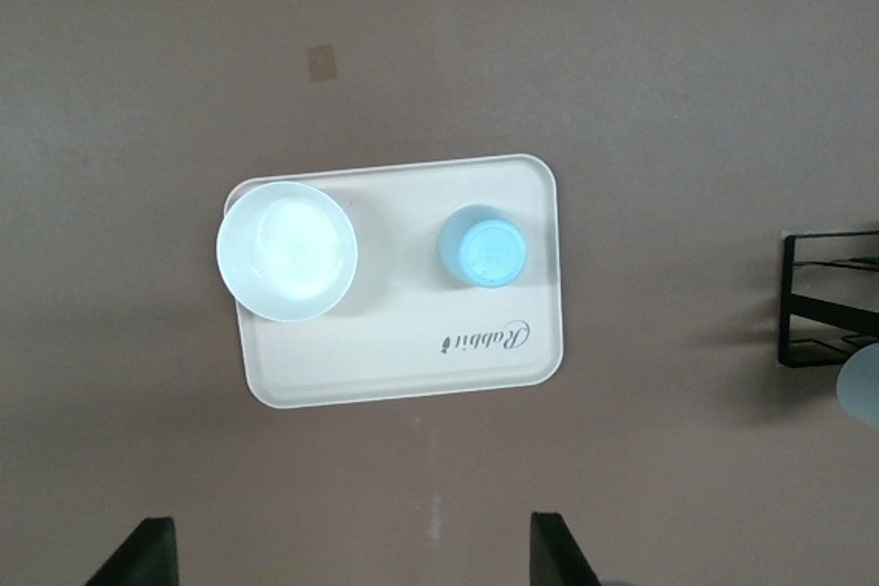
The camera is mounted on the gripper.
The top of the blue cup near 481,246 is 10.3 cm above the table.
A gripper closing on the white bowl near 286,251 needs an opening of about 11.8 cm.
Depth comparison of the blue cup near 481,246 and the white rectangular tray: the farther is the white rectangular tray.
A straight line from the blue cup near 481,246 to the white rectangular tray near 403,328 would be 14.4 cm long.
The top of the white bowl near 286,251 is 5.3 cm above the table.
